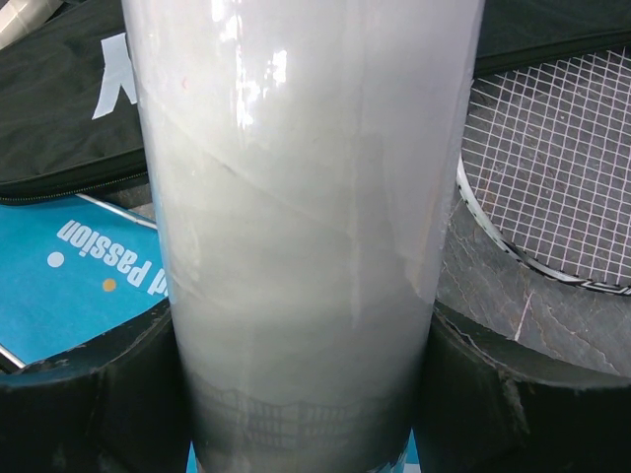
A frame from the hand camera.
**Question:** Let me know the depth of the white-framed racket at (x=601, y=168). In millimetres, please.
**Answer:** 321 mm

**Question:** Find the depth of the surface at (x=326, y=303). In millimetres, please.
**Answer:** 75 mm

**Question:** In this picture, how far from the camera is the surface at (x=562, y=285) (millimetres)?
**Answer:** 310 mm

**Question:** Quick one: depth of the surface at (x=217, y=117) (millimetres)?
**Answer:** 64 mm

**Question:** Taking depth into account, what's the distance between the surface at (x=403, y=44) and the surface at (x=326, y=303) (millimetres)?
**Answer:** 43 mm

